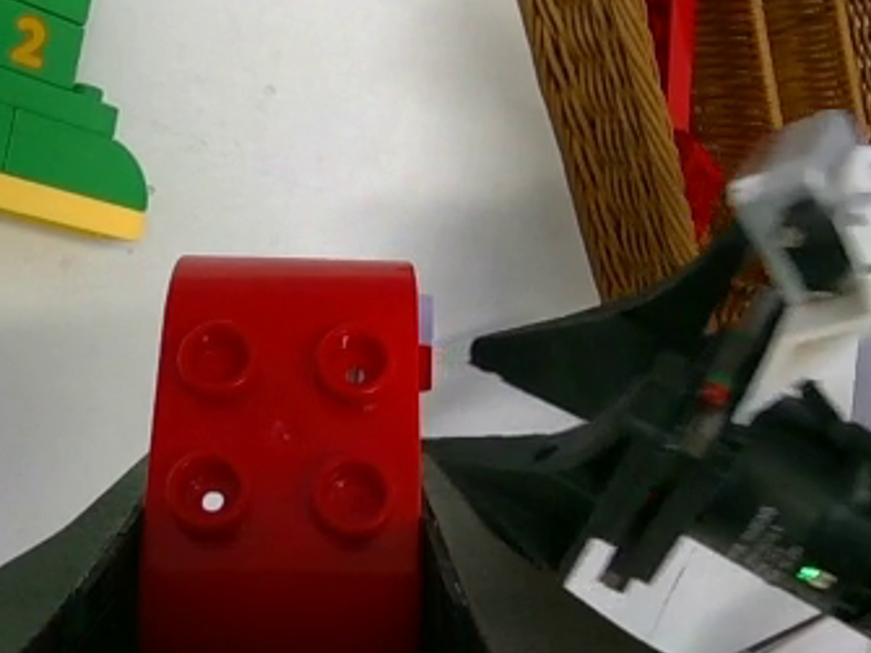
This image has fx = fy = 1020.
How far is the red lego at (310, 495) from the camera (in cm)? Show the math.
Real span ≈ 3.0 cm
Opposite edges: (150, 491), (420, 498)
Span in pixels = √((420 − 150)² + (498 − 491)²) = 270 px
Distance from the camera = focal length × real span ÷ span in pixels = 1020 × 3.0 ÷ 270 = 11.3 cm
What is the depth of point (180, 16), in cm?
34.9
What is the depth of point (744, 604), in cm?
67.2
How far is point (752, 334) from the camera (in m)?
0.29
